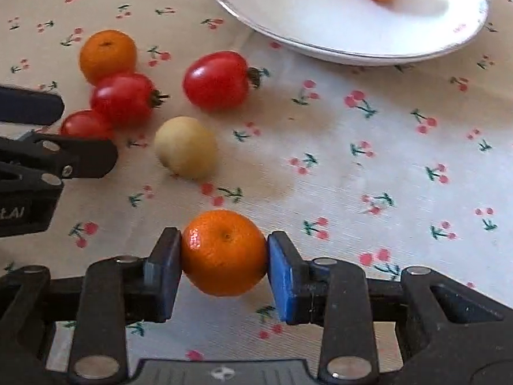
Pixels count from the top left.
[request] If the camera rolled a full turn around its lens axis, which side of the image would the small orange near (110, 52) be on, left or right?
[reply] Left.
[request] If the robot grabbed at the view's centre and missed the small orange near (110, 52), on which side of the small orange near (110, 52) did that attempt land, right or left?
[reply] Right.
